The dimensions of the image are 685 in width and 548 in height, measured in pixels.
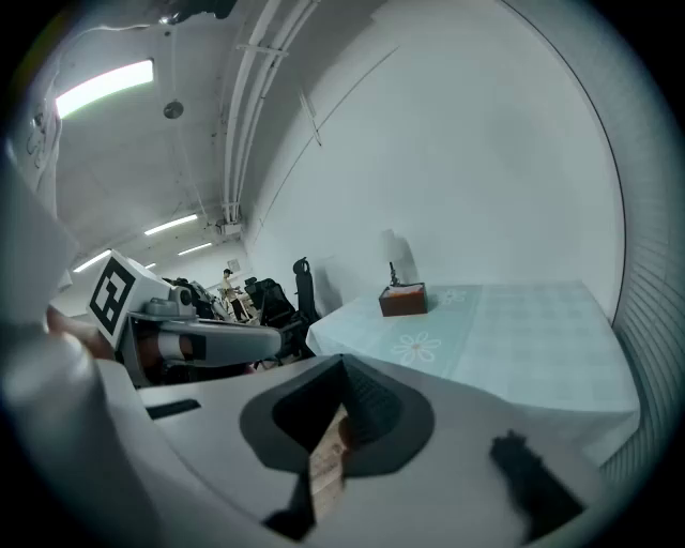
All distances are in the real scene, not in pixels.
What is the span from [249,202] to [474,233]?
3905mm

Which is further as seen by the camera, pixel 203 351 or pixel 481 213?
pixel 481 213

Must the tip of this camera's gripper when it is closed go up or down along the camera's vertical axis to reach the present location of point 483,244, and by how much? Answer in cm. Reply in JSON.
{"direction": "up", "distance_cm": 18.4}

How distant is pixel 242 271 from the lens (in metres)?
5.09

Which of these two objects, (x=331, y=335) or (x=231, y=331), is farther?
(x=331, y=335)

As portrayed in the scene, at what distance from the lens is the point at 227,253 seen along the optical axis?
491.2cm

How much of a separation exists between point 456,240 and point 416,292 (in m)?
0.36

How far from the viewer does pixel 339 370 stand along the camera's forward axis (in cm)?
10.0

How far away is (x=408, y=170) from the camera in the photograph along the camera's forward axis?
74.9 cm

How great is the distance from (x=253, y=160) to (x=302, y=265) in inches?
92.59

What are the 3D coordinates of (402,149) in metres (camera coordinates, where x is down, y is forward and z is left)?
(-0.669, 0.717, -0.322)

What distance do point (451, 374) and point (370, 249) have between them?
929 millimetres

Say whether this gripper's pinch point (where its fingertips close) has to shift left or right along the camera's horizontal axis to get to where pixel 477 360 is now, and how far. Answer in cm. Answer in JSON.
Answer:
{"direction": "right", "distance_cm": 35.6}

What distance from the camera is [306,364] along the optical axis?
0.09 m

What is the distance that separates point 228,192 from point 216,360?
132.12 inches

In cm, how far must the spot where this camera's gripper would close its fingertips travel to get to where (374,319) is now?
66.5

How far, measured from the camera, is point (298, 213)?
69.42 inches

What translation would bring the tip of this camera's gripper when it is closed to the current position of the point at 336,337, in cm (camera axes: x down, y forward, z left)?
(23.2, 57.9, 2.2)

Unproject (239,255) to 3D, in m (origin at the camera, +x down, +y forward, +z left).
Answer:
(-0.633, 5.115, 3.665)

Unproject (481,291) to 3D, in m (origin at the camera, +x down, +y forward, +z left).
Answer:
(0.083, 0.597, -0.621)

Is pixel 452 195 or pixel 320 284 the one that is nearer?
pixel 452 195

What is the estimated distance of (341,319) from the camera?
0.85m

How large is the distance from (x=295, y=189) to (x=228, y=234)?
3745mm

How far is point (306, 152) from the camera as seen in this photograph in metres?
1.30

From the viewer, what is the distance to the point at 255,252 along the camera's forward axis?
400.3 cm

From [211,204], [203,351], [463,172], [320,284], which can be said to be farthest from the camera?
[211,204]

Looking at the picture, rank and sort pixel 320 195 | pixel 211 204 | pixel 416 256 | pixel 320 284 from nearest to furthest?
1. pixel 416 256
2. pixel 320 195
3. pixel 320 284
4. pixel 211 204
